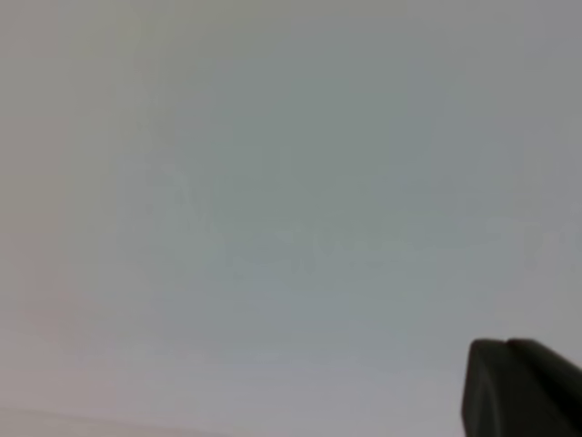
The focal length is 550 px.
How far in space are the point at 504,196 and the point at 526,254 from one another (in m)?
0.06

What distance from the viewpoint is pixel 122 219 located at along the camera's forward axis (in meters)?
0.51

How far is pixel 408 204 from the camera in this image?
491 mm

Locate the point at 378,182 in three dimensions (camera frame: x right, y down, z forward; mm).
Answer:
(85, -45, 483)

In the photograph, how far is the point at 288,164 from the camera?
0.48 m

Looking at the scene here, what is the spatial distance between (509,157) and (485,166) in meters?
0.02

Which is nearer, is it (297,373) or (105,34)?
(105,34)

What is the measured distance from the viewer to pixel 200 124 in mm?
468

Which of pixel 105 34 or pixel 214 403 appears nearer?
pixel 105 34

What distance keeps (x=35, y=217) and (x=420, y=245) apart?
0.35m

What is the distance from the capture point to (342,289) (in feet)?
1.75

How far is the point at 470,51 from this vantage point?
0.44 m

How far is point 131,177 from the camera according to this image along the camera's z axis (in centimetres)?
49.1

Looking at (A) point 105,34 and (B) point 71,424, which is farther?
(B) point 71,424

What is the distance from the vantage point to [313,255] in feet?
1.69

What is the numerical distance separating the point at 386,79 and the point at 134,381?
412 millimetres

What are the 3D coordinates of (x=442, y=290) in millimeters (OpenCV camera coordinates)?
(153, 53, 528)

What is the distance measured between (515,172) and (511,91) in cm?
6.9

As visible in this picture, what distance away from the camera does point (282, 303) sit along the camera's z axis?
0.55 metres

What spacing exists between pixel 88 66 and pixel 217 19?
113 mm

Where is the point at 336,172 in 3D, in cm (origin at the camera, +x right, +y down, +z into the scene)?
(4.9, -5.4, 48.1)
